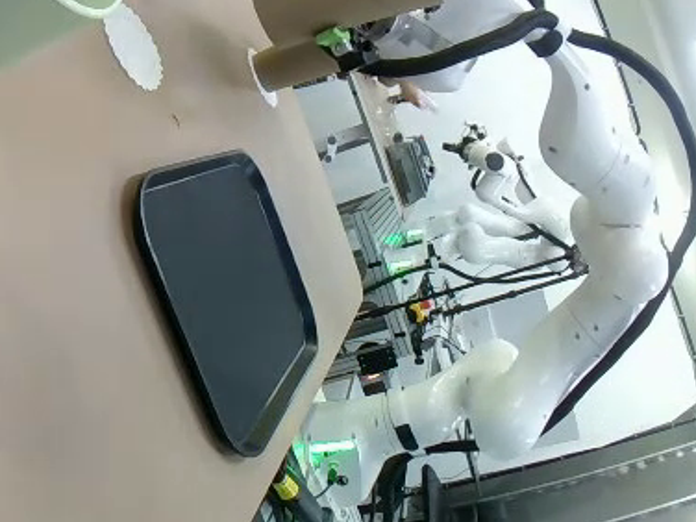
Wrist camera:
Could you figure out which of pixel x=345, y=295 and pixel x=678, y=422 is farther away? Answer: Probably pixel x=678, y=422.
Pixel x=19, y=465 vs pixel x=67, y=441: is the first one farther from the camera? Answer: no
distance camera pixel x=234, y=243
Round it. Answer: Somewhere near 76 centimetres.
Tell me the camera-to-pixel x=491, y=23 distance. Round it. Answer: The depth is 70 centimetres.
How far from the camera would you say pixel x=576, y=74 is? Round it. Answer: Roughly 75 centimetres from the viewpoint.
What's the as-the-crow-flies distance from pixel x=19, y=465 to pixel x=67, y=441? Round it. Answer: About 5 centimetres, straight-line.
